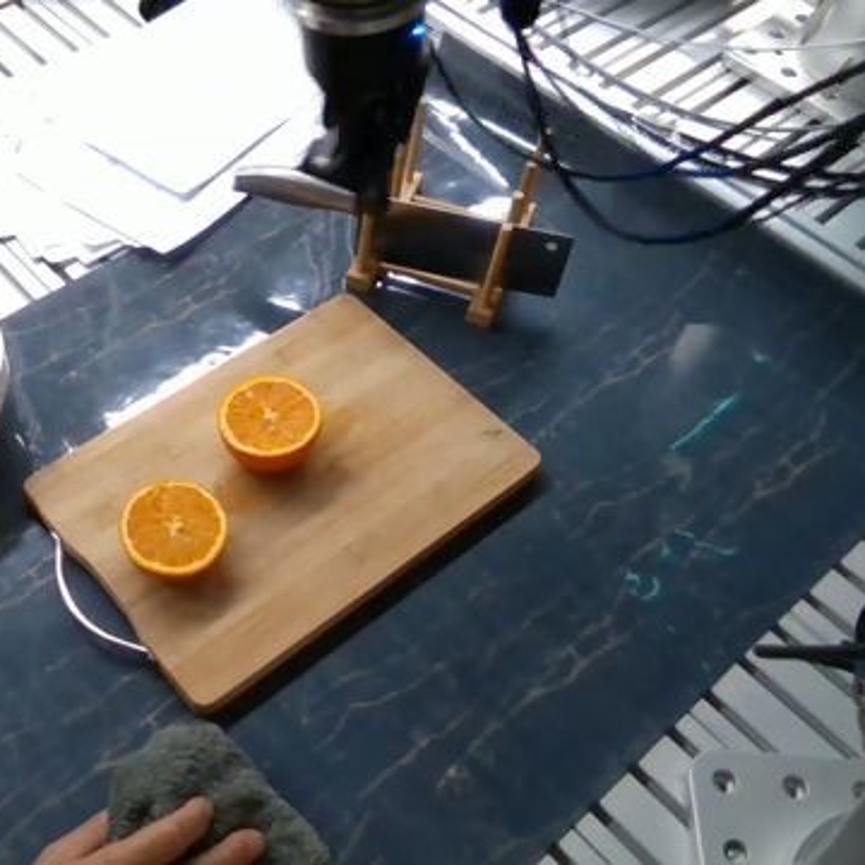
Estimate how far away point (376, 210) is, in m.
0.764
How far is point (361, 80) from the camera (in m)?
0.646
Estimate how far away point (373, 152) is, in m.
0.708
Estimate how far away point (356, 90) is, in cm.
65.2
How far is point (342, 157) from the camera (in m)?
0.685
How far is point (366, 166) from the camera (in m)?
0.729
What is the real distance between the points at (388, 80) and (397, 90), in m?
0.044
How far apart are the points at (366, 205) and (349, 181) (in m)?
0.056
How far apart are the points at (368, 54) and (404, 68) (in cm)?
2.8
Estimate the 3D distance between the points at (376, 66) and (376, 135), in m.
0.062
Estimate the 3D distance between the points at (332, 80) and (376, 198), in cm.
11.8
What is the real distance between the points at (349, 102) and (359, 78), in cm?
2.1
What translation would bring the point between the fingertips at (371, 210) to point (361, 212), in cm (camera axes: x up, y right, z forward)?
-0.4, -0.8, -1.3
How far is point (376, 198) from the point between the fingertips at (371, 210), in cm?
2.3
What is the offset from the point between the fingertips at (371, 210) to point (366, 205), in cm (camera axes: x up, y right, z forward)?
-0.1, -0.5, -2.2
